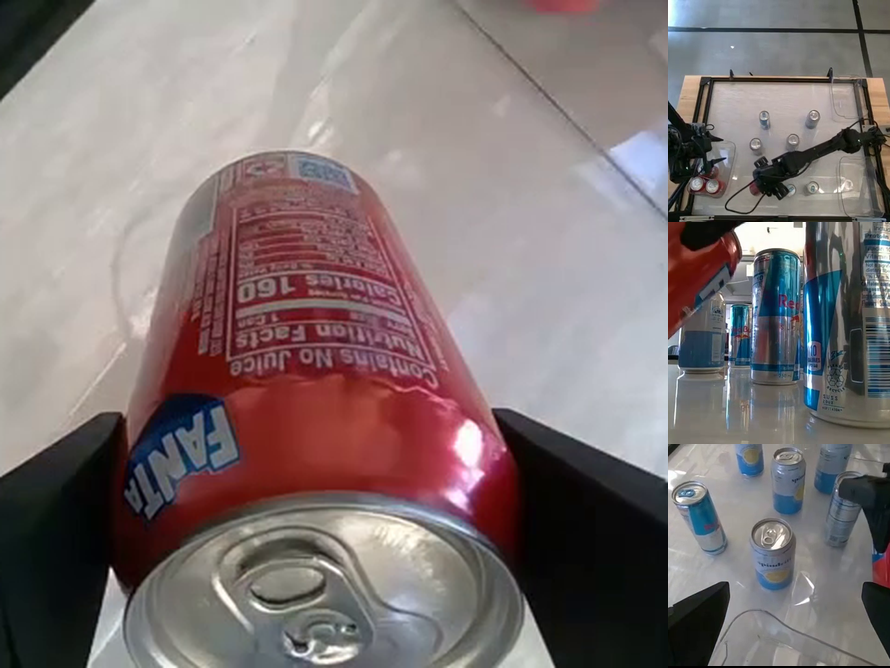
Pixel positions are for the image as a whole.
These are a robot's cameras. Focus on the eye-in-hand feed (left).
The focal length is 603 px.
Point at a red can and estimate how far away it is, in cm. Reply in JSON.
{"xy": [316, 445], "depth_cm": 6.9}
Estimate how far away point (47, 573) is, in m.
0.073
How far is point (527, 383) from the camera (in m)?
0.226
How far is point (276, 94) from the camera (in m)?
0.230
